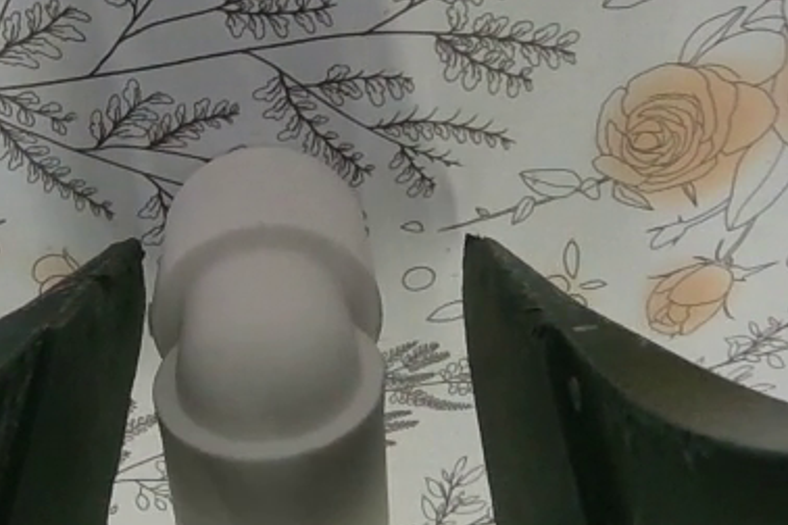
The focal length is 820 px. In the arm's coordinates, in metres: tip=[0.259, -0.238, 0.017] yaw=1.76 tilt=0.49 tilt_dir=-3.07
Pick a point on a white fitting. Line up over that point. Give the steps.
White fitting: at (265, 317)
Spot straight below the gripper: (301, 266)
Offset right in the image ≈ -0.006 m
Offset up in the image ≈ 0.011 m (as if seen from straight overhead; perspective puts the point's pixel below the landing spot)
Image right, in the arm's axes = (cos(yaw), sin(yaw)) = (cos(1.76), sin(1.76)) = (-0.188, 0.982)
Image up, in the arm's axes = (-sin(yaw), cos(yaw)) = (-0.982, -0.188)
Move = offset right × image right + offset up × image up = -0.006 × (-0.188, 0.982) + 0.011 × (-0.982, -0.188) = (-0.010, -0.008) m
Goal = tip + move = (0.259, -0.238) + (-0.010, -0.008) = (0.249, -0.246) m
Length of the move = √((-0.010)² + (-0.008)²) = 0.013 m
Lined up before moving (within 0.02 m)? 0.013 < 0.02, so yes
